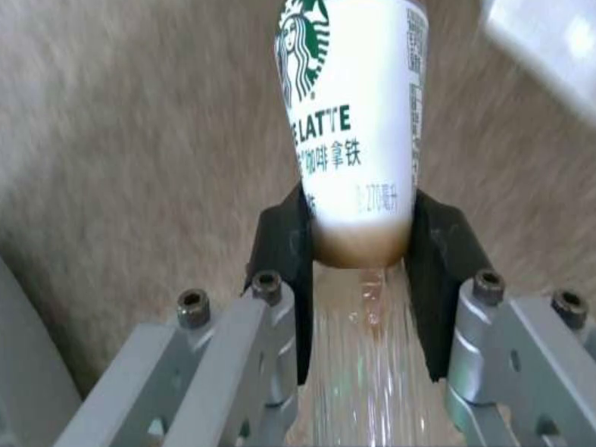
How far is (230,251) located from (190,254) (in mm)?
29

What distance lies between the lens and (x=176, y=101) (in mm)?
243

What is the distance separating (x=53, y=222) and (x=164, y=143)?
11.1cm

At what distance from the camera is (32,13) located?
297 millimetres

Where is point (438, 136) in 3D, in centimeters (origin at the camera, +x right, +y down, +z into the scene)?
(7.5, -3.5, 19.2)

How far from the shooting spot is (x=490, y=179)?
179mm

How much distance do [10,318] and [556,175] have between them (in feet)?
1.03

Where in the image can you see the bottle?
[353,110]

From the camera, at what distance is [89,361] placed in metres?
0.28

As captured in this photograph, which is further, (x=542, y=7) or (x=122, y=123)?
(x=122, y=123)

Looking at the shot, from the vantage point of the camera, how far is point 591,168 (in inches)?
6.41

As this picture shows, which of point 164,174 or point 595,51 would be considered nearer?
point 595,51

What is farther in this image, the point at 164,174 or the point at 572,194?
the point at 164,174

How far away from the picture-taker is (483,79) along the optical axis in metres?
0.18

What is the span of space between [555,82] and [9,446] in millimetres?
310

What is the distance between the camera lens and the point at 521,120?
17.6 centimetres

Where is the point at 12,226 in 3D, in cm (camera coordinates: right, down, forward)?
(-22.4, 0.1, 30.6)

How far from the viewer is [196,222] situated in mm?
238
